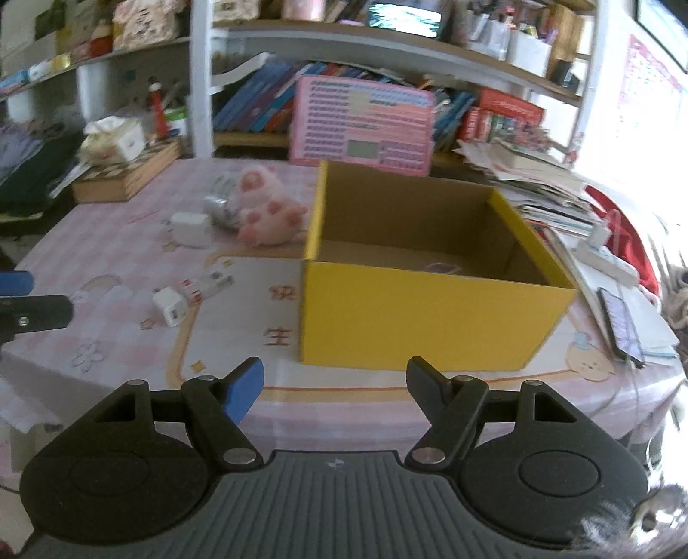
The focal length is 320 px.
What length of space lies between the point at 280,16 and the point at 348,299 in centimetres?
67.7

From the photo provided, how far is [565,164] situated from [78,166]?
1.190 metres

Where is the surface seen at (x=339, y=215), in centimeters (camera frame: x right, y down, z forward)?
(1.0, -9.3, 41.4)

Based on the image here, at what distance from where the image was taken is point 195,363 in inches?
10.61

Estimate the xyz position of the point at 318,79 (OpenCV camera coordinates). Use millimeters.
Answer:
(-30, -458, 604)

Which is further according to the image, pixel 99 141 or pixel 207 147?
pixel 207 147

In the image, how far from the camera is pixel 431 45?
0.518 metres

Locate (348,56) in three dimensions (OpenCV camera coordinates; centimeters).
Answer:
(4.2, -62.6, 70.9)

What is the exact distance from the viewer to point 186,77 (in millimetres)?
754

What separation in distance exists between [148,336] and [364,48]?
0.850 meters

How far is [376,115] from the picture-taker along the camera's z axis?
0.635m

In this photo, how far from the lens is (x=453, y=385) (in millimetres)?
94

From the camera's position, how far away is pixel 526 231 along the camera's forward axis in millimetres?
302

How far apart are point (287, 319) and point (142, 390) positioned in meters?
0.248

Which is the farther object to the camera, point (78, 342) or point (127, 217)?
point (127, 217)

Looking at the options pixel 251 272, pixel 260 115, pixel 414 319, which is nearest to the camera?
pixel 414 319

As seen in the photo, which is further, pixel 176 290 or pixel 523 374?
pixel 176 290

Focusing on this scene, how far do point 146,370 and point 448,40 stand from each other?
84.6 cm

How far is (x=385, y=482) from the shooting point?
47 millimetres

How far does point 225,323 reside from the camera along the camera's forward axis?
31.0cm

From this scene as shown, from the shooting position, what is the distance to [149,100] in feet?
2.405

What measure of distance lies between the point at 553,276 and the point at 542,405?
0.240 metres

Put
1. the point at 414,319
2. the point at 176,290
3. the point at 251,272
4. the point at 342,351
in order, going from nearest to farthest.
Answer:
the point at 414,319
the point at 342,351
the point at 176,290
the point at 251,272
